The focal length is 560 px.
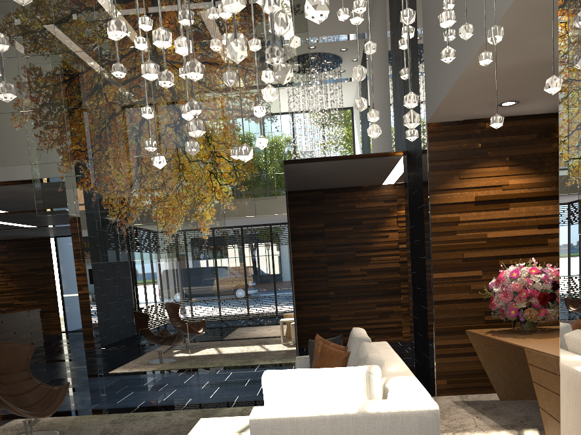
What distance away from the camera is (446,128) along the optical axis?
19.3 ft

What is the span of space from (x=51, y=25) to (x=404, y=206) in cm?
601

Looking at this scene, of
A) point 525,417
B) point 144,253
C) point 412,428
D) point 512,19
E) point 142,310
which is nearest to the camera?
point 412,428

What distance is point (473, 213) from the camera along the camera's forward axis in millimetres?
5825

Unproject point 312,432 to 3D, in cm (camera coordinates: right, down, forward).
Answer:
(11, 114, 286)

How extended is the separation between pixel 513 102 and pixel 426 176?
104cm

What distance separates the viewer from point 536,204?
579cm

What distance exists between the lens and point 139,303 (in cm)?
734

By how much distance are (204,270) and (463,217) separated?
3.31 meters

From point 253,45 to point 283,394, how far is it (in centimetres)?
202

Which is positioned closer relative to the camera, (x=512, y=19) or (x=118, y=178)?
(x=512, y=19)

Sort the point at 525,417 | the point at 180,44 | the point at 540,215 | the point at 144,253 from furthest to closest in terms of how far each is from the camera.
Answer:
the point at 144,253, the point at 540,215, the point at 525,417, the point at 180,44

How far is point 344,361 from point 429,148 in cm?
246

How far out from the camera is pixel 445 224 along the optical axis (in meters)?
5.83

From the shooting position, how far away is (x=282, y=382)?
312 cm

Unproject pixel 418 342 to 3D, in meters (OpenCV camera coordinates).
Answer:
(1.57, 1.51, 6.73)

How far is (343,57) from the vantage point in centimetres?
743

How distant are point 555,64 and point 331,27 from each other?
3581 millimetres

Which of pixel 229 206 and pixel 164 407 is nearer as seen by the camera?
pixel 164 407

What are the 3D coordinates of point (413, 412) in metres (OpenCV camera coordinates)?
(0.66, 1.02, 2.85)

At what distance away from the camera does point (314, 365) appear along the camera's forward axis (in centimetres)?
478

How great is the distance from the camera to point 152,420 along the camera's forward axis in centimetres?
546

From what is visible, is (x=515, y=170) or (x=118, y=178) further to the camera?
(x=118, y=178)
